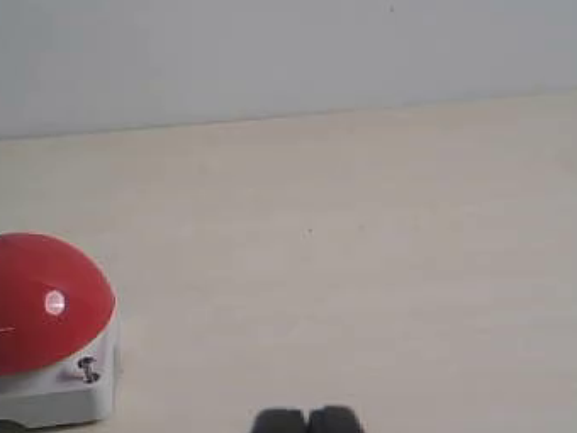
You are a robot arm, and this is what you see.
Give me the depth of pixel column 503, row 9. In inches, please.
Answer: 26.0 inches
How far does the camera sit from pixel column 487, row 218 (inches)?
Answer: 21.3 inches
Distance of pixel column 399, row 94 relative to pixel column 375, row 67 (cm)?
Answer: 3.3 centimetres
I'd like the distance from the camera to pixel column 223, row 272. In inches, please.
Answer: 19.9 inches
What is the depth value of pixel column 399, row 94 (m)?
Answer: 0.696 metres
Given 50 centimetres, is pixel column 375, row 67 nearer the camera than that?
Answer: Nope
